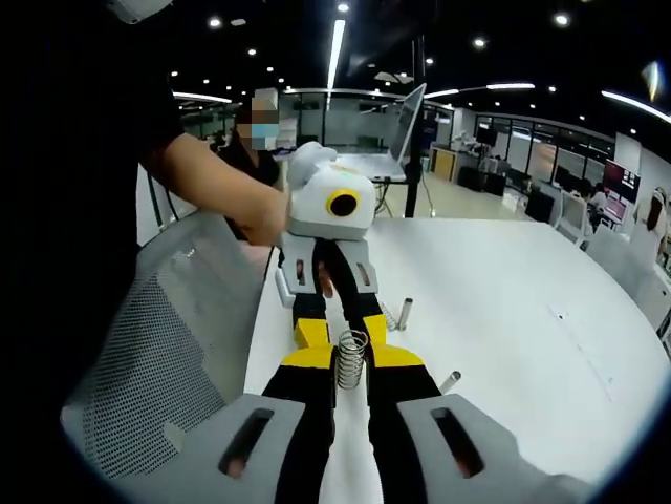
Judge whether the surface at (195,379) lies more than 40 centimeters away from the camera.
no
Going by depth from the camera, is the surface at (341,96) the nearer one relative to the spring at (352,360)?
no
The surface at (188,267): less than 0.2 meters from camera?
no
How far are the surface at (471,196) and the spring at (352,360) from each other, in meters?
4.834 meters
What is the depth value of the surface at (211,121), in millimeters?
4266 millimeters
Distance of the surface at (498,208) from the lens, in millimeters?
3580 millimeters
